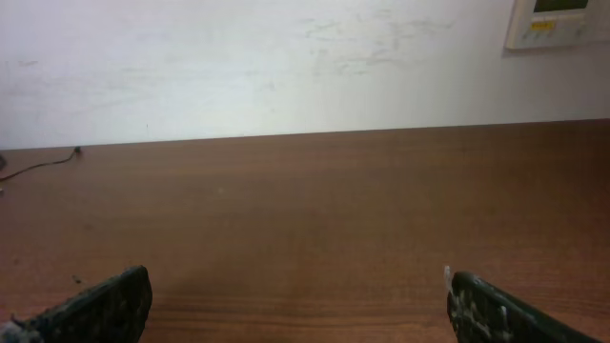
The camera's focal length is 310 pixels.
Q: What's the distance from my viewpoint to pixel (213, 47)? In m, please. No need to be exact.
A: around 0.55 metres
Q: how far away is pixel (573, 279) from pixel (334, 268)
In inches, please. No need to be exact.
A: around 9 inches
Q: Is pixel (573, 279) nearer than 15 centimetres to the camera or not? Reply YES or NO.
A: NO
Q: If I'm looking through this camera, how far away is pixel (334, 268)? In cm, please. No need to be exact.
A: around 32 centimetres
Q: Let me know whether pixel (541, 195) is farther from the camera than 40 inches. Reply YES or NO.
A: NO
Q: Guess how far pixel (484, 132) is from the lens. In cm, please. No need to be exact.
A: around 58 centimetres
